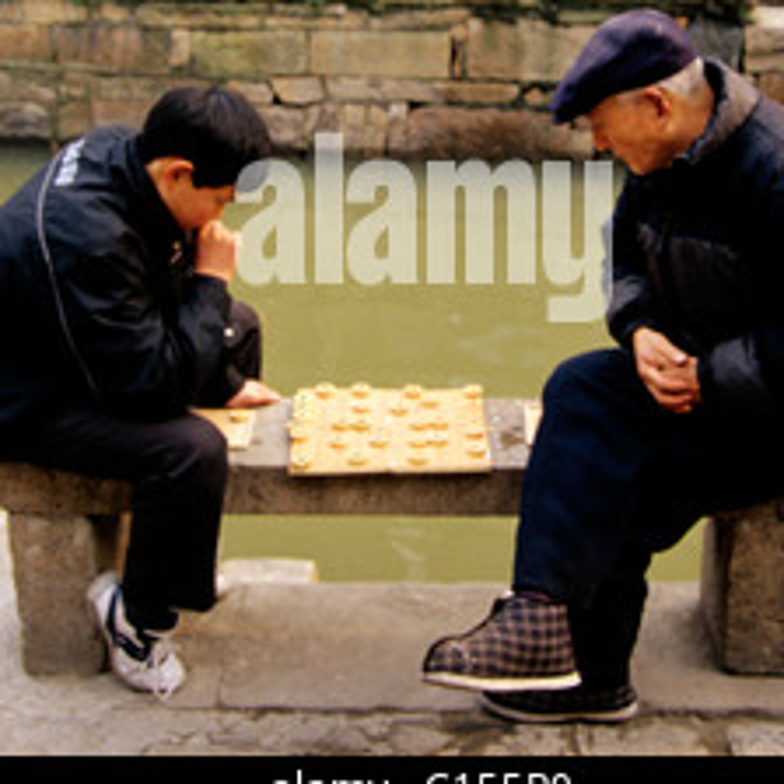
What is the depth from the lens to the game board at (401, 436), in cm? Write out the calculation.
Edge pixels: (288, 431), (489, 427)
Physical size parallel to the image plane ≈ 39.6 cm
Apparent size = √((489 − 288)² + (431 − 427)²) = 201 px
Focal length ≈ 1490 px
Depth = focal length × physical size ÷ apparent size = 1490 × 39.6 ÷ 201 = 293.6 cm
